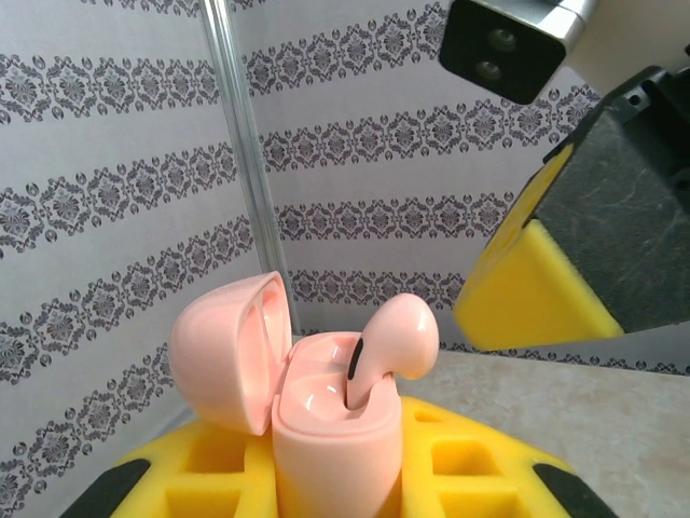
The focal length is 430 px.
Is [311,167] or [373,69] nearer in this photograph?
[373,69]

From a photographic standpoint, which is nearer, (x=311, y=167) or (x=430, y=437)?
(x=430, y=437)

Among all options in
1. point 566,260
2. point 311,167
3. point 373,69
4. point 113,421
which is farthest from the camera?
point 311,167

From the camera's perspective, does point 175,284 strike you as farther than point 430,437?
Yes

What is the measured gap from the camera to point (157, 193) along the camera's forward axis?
628 mm

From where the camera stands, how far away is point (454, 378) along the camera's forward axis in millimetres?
616

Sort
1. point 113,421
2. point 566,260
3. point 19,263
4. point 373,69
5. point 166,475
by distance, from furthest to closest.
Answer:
point 373,69, point 113,421, point 19,263, point 566,260, point 166,475

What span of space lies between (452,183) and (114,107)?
0.49 metres

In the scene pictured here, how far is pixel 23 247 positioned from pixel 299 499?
541mm

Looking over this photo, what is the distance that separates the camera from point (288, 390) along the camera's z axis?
0.07 metres

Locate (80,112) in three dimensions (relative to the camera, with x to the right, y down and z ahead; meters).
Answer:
(-0.323, -0.188, 0.526)

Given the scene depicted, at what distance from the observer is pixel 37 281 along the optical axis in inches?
19.06

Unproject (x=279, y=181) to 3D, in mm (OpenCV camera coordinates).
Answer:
(-107, -149, 787)

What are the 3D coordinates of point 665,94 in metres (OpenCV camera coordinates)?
(0.084, -0.043, 0.107)

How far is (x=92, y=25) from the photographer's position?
53.8 cm

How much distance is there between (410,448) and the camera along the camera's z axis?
0.07 metres

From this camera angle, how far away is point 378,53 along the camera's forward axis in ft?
2.05

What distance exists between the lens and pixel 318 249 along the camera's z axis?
2.654ft

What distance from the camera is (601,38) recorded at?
0.442 ft

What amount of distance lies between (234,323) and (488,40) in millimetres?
126

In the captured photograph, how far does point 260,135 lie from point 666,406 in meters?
0.72

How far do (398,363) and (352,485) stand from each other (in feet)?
0.07

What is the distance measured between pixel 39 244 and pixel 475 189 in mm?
581
